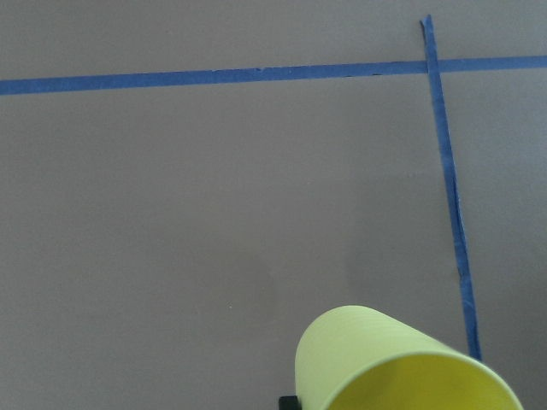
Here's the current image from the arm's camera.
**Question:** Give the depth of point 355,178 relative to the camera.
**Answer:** 28.8 cm

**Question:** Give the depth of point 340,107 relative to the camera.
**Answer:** 29.1 cm

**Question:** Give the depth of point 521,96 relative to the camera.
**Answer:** 31.7 cm

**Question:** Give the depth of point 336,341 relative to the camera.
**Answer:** 19.6 cm

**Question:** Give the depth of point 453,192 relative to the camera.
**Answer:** 29.9 cm

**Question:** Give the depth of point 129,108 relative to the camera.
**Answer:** 26.7 cm

